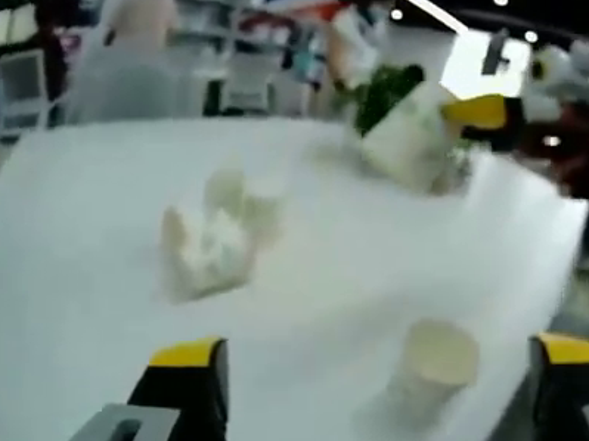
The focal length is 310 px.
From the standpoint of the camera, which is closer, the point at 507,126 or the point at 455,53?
the point at 507,126

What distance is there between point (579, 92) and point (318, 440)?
40.3 centimetres

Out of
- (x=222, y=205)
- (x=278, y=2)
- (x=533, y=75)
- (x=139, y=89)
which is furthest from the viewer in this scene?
(x=278, y=2)

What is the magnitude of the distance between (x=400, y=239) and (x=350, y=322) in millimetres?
252

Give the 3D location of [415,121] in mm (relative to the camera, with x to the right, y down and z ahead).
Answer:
(93, -79, 225)

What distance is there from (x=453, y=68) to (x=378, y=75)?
5104mm

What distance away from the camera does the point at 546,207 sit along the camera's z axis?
934mm

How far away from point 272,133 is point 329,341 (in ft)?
2.863

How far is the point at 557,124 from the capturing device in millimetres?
186

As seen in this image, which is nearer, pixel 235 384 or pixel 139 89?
pixel 235 384

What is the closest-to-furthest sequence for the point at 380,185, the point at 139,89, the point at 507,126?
the point at 507,126 < the point at 380,185 < the point at 139,89

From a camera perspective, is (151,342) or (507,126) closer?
(507,126)

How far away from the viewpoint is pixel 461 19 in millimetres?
4093

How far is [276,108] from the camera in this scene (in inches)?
106.87

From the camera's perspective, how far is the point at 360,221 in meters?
0.594

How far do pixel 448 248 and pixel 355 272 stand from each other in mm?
224

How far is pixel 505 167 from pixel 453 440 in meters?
1.690

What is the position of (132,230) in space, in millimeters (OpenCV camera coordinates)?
(-260, 18, 449)

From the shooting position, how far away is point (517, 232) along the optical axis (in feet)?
2.200

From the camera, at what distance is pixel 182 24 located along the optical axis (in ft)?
12.757

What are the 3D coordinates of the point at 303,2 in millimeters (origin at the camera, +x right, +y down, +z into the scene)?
(-71, -3748, 4518)

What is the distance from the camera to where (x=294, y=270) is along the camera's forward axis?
0.435 meters

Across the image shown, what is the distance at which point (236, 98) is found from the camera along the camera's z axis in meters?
2.767
